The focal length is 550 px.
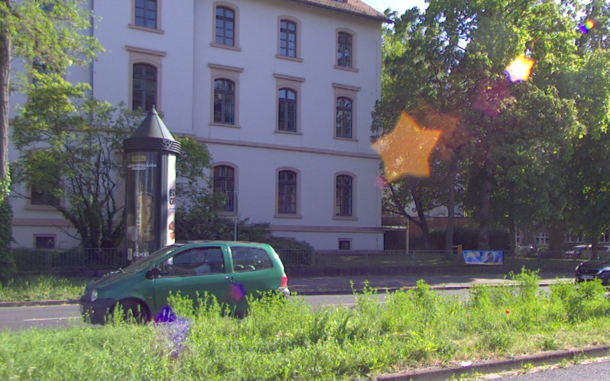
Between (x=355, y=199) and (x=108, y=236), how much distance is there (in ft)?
47.0

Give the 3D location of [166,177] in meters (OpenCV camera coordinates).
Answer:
(-4.19, -0.36, 16.63)

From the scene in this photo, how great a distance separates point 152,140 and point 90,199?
187 inches

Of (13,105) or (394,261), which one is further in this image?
(394,261)

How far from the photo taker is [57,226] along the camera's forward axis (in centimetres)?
2358

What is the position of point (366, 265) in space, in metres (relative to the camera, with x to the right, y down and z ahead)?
(2.71, 3.18, 23.98)

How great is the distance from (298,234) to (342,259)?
4.54 meters

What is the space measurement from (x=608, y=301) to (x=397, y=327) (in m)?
4.24

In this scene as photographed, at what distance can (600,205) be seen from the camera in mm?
31953

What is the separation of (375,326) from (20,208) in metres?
20.4

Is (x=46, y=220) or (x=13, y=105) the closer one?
(x=13, y=105)

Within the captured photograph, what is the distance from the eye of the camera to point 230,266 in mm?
9241

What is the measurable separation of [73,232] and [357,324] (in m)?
20.4

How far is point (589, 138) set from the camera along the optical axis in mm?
31707

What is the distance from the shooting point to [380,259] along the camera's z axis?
84.0ft

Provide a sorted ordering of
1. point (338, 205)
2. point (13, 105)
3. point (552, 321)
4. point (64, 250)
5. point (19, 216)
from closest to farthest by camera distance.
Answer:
point (552, 321) → point (13, 105) → point (64, 250) → point (19, 216) → point (338, 205)

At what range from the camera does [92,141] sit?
23525 mm

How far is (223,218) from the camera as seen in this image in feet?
76.3

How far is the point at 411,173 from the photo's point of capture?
29.0 m

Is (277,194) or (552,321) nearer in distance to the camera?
(552,321)

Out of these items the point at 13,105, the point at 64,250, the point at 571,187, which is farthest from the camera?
the point at 571,187

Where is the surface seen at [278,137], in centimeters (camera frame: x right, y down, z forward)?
(-135, -260, 2873)

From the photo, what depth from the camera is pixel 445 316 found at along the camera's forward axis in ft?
22.5
